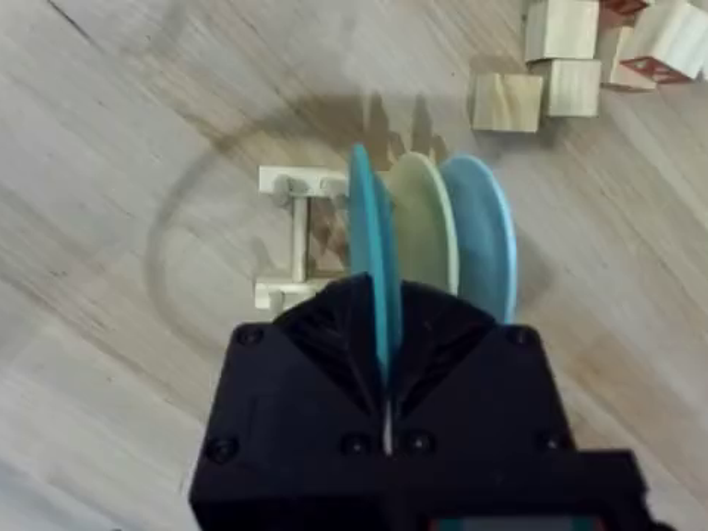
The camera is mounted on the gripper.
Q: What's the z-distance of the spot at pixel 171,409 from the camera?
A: 13.6 inches
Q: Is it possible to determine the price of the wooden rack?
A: No, the price of the rack cannot be determined from the photo.
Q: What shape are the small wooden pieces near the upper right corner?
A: The small wooden pieces are shaped like cubes or blocks.
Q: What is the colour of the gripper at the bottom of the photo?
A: The gripper is black.
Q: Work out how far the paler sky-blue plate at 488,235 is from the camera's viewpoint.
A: 9.3 inches
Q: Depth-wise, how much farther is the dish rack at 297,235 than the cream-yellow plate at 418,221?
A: 2.8 inches
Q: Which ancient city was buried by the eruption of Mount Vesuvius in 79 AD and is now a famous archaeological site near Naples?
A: The ancient city of Pompeii was buried by that eruption.
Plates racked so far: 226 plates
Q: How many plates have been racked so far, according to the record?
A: 226 plates
